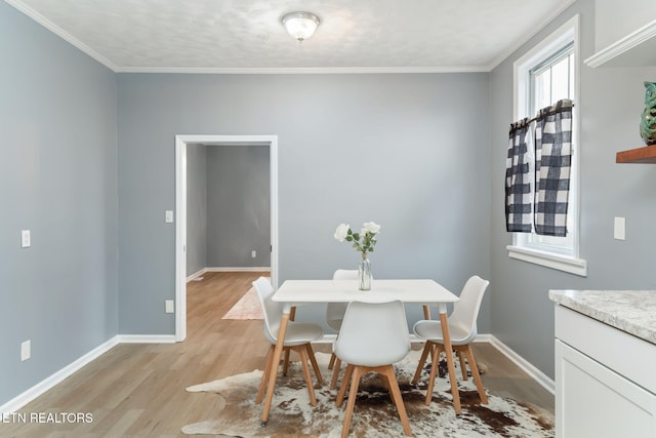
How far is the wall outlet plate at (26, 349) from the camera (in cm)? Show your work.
Opposite edges: (25, 340), (25, 360)
Physical size ≈ 13.4 cm
Apparent size = 360 - 340 = 20 px
Focal length ≈ 390 px
Depth = focal length × physical size / apparent size = 390 × 13.4 / 20 = 261.3 cm
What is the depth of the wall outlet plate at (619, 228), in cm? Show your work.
Opposite edges: (619, 216), (619, 240)
Physical size ≈ 12.7 cm
Apparent size = 240 - 216 = 24 px
Depth = focal length × physical size / apparent size = 390 × 12.7 / 24 = 206.4 cm
